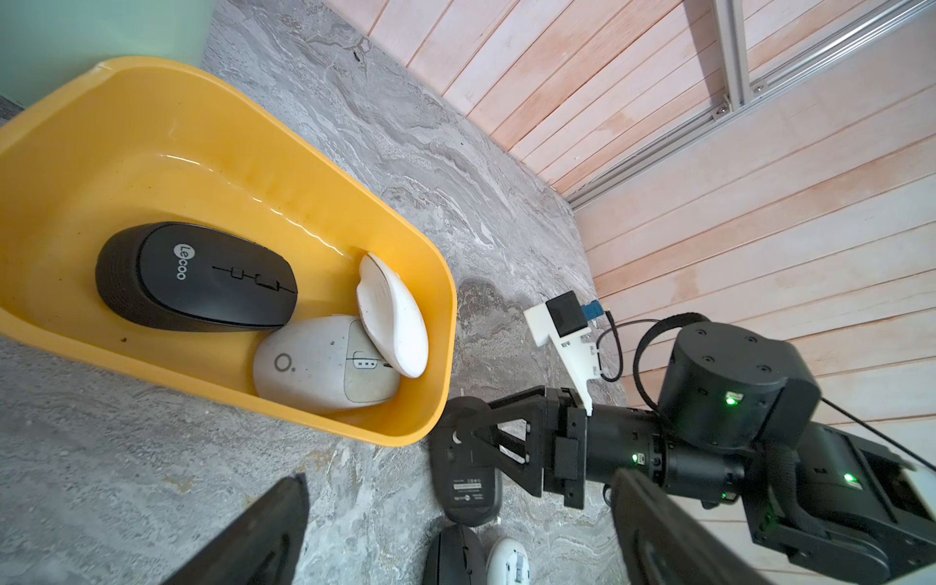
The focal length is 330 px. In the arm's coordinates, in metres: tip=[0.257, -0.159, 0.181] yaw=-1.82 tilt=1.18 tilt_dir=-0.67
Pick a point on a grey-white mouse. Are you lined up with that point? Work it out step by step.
Grey-white mouse: pixel (313, 364)
Spot straight below the gripper: (262, 497)
Gap right in the picture: about -0.001 m
Gap up in the picture: about 0.069 m
Picture right, in the arm's axes = (cos(yaw), sin(yaw)) = (cos(-1.82), sin(-1.82)) = (-0.247, -0.969)
Picture up, in the arm's axes = (-sin(yaw), cos(yaw)) = (0.969, -0.247)
Move = gap right * picture right + gap up * picture up = -0.001 * (-0.247, -0.969) + 0.069 * (0.969, -0.247) = (0.067, -0.016) m
Target = tip + move = (0.257, -0.159) + (0.067, -0.016) = (0.324, -0.175) m
Distance to move = sqrt(0.067^2 + (-0.016)^2) = 0.069 m
Lined up (within 0.02 m)? 0.069 >= 0.02, so no
